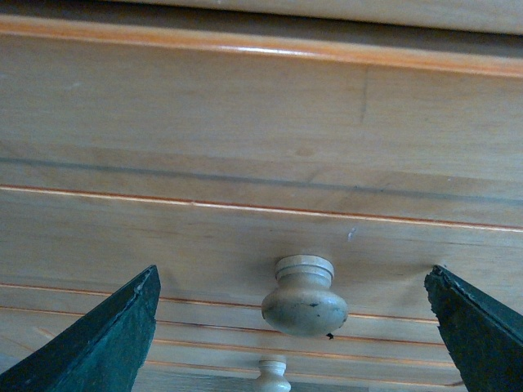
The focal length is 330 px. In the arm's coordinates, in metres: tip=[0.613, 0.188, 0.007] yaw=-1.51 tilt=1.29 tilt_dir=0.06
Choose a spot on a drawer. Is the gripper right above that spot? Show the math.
Drawer: at (204, 228)
Where the gripper would land: (287, 272)
Gap right in the picture ≈ -0.023 m
Gap up in the picture ≈ 0.001 m
Picture right, in the arm's axes = (cos(yaw), sin(yaw)) = (cos(-1.51), sin(-1.51)) = (0.061, -0.998)
Picture up, in the arm's axes = (-sin(yaw), cos(yaw)) = (0.998, 0.061)
Move = gap right × picture right + gap up × picture up = -0.023 × (0.061, -0.998) + 0.001 × (0.998, 0.061) = (0.000, 0.023) m
New position = tip + move = (0.613, 0.188) + (0.000, 0.023) = (0.613, 0.211) m
Distance to move = √(0.000² + 0.023²) = 0.023 m
Lined up (within 0.02 m)? 0.023 ≥ 0.02, so no
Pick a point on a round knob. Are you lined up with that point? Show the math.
Round knob: at (304, 295)
Where the gripper would land: (287, 272)
Gap right in the picture ≈ 0.003 m
Gap up in the picture ≈ -0.011 m
Picture right, in the arm's axes = (cos(yaw), sin(yaw)) = (cos(-1.51), sin(-1.51)) = (0.061, -0.998)
Picture up, in the arm's axes = (-sin(yaw), cos(yaw)) = (0.998, 0.061)
Move = gap right × picture right + gap up × picture up = 0.003 × (0.061, -0.998) + (-0.011) × (0.998, 0.061) = (-0.011, -0.004) m
New position = tip + move = (0.613, 0.188) + (-0.011, -0.004) = (0.602, 0.184) m
Distance to move = √((-0.011)² + (-0.004)²) = 0.012 m
Lined up (within 0.02 m)? 0.012 < 0.02, so yes
